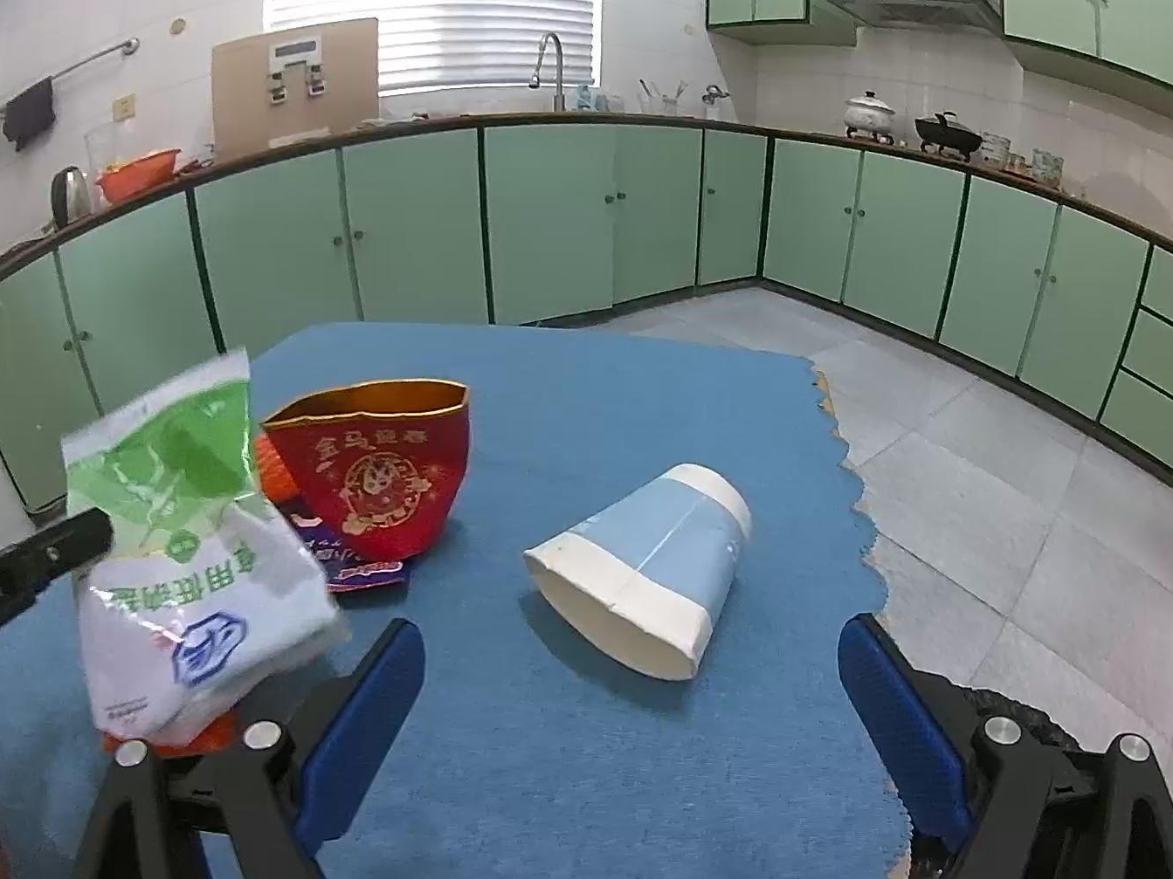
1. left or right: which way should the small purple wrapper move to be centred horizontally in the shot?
right
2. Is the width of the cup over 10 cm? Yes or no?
no
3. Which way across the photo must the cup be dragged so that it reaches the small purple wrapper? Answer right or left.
left
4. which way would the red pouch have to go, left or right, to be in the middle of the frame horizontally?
right
